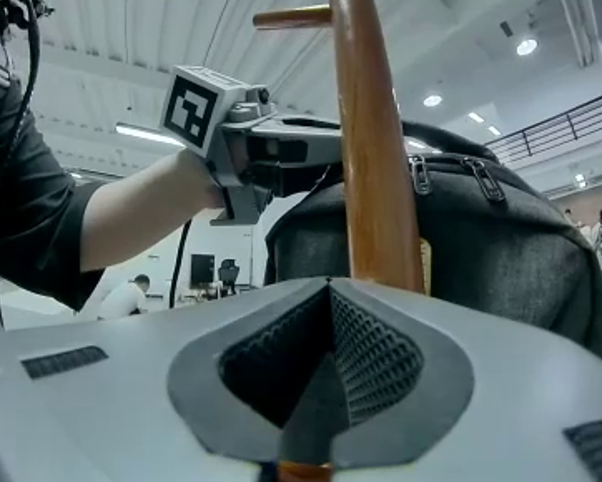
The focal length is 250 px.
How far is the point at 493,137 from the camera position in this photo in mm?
4283

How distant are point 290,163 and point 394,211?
12.2 centimetres

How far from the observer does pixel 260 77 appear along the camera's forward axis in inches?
81.50

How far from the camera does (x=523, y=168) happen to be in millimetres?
4132

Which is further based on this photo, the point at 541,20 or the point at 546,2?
the point at 541,20

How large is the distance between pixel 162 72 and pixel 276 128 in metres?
2.62

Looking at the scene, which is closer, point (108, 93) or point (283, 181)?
point (283, 181)

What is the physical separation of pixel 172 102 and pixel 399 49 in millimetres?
2082

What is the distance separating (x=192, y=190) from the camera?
247 millimetres

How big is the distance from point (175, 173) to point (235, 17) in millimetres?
1906

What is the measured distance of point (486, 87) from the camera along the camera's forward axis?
3.51 metres

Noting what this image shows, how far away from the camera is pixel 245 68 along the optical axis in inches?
76.61

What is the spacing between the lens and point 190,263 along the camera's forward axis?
404.5 cm

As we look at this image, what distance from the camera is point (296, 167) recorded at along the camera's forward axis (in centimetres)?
21.2

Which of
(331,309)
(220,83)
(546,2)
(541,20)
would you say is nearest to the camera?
(331,309)

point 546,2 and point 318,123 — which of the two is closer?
point 318,123

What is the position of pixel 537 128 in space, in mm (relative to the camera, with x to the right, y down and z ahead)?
(5058, -2020, 3597)

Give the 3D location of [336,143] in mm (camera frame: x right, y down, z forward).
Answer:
(29, -79, 195)

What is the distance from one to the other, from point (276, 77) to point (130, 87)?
165.0cm

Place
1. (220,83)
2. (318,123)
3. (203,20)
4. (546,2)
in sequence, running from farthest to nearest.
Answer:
1. (546,2)
2. (203,20)
3. (318,123)
4. (220,83)

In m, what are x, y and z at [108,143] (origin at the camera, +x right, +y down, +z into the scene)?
(-3.026, -1.271, 3.268)

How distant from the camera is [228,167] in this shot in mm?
214

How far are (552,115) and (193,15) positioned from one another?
637.5cm
